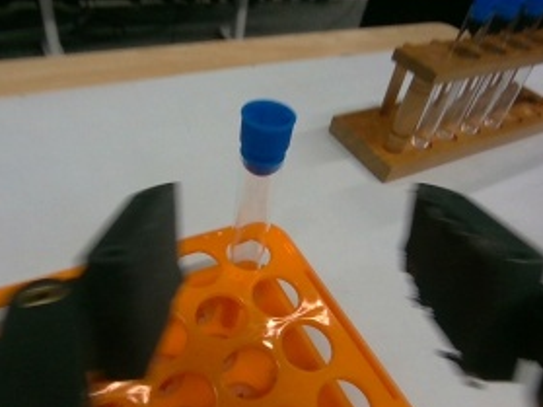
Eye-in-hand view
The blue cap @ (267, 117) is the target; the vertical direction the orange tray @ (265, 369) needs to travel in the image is up.
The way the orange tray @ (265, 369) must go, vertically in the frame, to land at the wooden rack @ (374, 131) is up.
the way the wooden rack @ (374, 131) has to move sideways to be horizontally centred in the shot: left.
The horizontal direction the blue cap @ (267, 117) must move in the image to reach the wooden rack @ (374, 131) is right.
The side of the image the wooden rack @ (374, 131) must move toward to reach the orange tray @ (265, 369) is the left.
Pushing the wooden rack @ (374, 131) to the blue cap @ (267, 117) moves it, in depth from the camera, closer
